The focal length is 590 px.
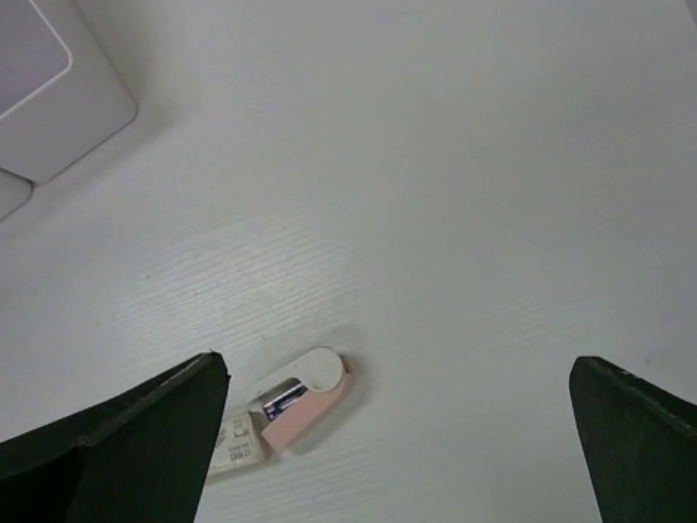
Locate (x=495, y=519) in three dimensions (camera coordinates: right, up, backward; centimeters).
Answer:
(8.4, -14.7, -32.2)

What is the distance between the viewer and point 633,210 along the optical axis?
33.9 cm

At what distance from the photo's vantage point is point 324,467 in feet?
1.145

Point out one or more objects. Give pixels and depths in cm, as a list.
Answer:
- pink eraser [299, 395]: 34.1 cm

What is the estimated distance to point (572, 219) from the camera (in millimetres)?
346

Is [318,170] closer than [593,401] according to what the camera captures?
No

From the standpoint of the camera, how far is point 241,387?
37.1cm

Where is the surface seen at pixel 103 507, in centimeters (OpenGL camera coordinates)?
(-3.8, -3.8, -9.2)

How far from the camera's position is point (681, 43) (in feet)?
1.161

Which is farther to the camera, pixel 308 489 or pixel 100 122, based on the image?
pixel 100 122

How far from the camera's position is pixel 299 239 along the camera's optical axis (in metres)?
0.382

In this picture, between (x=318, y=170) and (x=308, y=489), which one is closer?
(x=308, y=489)

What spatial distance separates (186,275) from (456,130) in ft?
0.656

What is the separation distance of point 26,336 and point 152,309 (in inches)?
3.71

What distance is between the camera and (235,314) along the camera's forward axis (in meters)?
0.381

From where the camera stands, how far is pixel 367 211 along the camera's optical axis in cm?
37.6

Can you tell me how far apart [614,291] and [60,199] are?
376 mm

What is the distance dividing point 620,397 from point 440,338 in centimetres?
24.1
